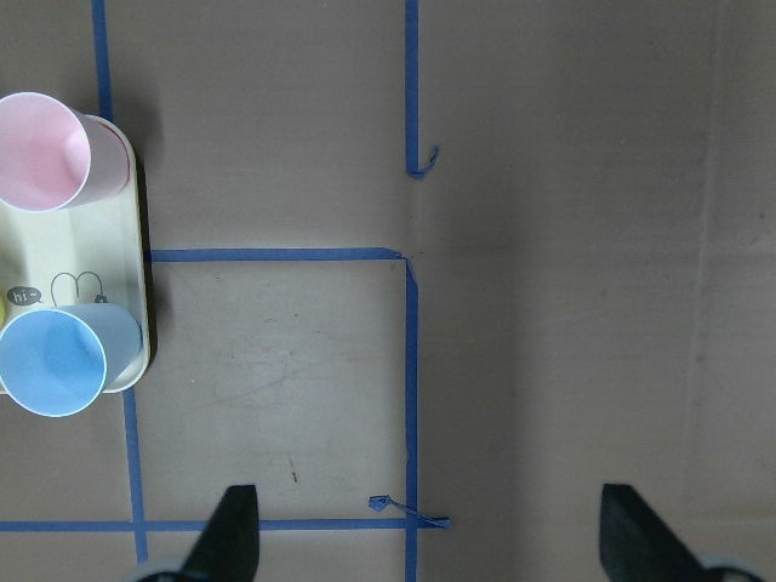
If this photo were printed on thin paper and viewed from the back against a light, which side would the pink cup at (63, 160) be on, right or left?
(A) right
(B) left
(A)
Would swinging the camera left bring the pink cup at (63, 160) closer to the middle of the image?
(A) yes
(B) no
(A)
